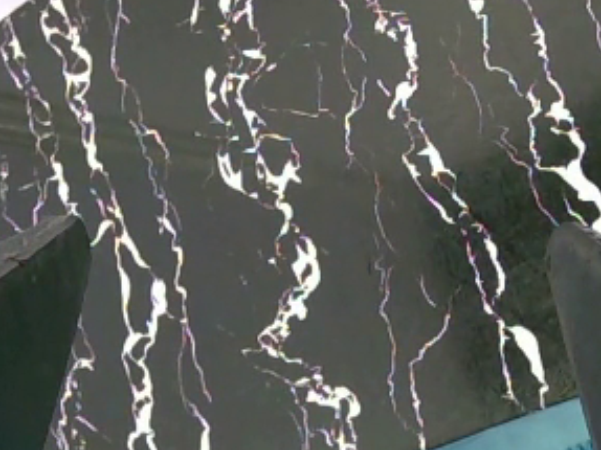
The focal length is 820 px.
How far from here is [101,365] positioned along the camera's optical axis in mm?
523

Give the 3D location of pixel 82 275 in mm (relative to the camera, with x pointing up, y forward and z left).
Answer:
(-9, 157, 41)

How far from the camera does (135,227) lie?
0.513 m

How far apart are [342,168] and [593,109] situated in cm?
13.3

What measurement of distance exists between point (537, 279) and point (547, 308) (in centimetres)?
1.4

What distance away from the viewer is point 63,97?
0.556m

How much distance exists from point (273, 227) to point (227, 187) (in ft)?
0.133

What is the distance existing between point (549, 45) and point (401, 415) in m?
0.193

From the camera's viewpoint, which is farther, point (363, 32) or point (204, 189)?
point (204, 189)

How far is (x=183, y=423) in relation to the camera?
484 mm

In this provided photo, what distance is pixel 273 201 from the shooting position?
0.457 metres

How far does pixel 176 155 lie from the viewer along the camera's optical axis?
19.56 inches

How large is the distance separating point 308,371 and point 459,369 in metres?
0.085

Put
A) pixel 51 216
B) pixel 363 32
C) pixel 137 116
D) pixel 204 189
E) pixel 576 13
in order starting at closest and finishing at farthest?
1. pixel 576 13
2. pixel 363 32
3. pixel 204 189
4. pixel 137 116
5. pixel 51 216

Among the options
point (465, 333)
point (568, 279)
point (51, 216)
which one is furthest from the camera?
point (51, 216)

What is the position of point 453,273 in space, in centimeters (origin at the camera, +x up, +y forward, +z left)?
(-2.3, 39.6, -7.4)

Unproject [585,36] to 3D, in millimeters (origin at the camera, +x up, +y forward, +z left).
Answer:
(86, 364, -131)

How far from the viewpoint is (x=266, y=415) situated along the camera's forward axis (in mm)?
453

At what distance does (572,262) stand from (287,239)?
313 mm

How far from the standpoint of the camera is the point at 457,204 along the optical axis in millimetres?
396

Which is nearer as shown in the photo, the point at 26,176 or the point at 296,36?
the point at 296,36

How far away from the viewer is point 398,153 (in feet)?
1.361

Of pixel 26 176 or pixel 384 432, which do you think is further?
pixel 26 176
